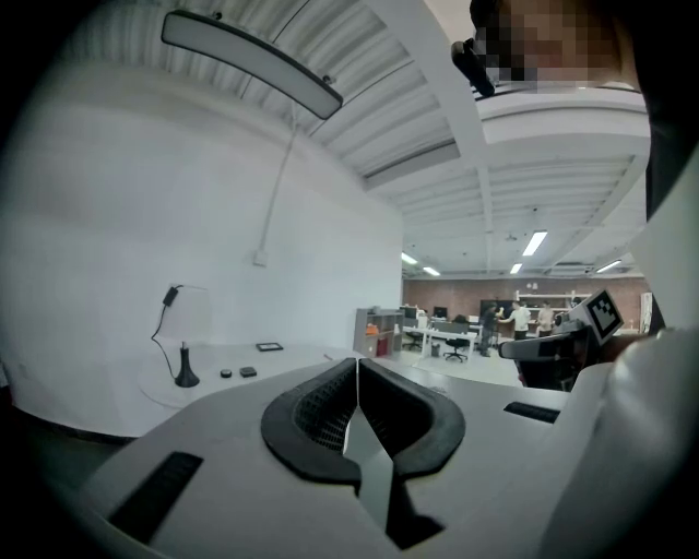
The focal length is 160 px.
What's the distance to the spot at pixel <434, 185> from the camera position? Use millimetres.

1863 mm.

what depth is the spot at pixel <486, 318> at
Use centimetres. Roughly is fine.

442 cm.

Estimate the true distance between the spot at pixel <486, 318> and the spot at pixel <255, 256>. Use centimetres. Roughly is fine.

621 cm.

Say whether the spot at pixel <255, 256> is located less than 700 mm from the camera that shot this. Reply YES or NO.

NO.

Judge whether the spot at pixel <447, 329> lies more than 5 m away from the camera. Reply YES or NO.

NO.

